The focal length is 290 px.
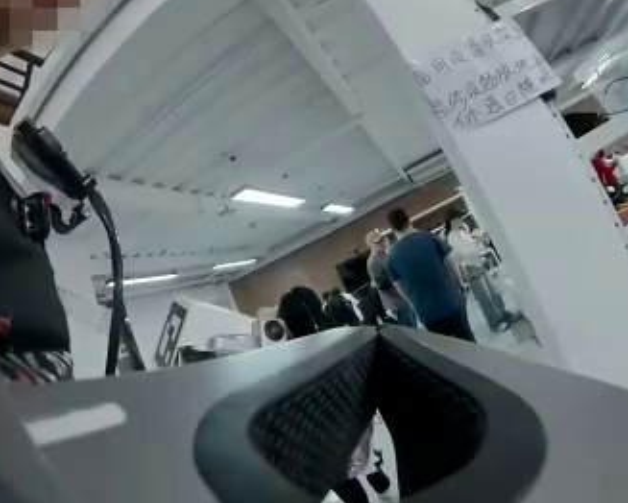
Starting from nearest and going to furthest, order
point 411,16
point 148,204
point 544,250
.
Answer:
point 544,250
point 411,16
point 148,204

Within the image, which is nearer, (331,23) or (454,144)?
(454,144)

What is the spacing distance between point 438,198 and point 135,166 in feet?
11.479

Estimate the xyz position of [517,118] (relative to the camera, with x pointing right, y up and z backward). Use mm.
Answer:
(407, 263, -450)

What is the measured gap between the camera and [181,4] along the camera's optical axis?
995 mm

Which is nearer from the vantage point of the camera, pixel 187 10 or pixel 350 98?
pixel 187 10

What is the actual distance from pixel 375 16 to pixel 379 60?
1.843 m

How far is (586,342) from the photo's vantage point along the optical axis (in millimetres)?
424

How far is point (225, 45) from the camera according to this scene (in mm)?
1468

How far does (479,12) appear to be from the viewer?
45.5 cm

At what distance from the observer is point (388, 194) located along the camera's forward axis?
12.658 ft

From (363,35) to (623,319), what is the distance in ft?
7.402

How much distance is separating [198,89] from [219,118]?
1.287 ft

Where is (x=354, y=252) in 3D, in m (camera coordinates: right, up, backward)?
(0.594, -0.023, -4.344)

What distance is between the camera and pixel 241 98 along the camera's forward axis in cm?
202.7

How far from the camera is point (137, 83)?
153.8 centimetres

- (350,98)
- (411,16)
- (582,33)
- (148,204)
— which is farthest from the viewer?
(148,204)

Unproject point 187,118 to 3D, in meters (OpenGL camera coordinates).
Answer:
(-0.995, 0.957, -2.032)

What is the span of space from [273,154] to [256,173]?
1.491 ft

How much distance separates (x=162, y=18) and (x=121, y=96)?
2.503ft

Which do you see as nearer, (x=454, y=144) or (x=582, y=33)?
(x=454, y=144)

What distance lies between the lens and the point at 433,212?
364.0 cm

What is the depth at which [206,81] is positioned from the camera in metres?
1.745
